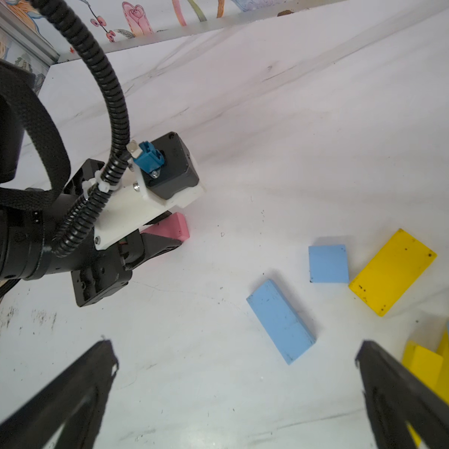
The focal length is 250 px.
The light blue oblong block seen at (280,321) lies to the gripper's right.
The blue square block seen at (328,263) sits 144 mm from the gripper's fingertips.
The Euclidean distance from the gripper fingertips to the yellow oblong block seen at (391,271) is 158 mm.
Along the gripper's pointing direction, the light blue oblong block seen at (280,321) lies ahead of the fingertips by 93 mm.
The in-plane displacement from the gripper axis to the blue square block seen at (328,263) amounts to 80 mm right and 42 mm down.
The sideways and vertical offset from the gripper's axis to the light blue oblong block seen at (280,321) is 40 mm right and 84 mm down.
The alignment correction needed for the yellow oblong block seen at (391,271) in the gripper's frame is 122 mm right and 35 mm down.
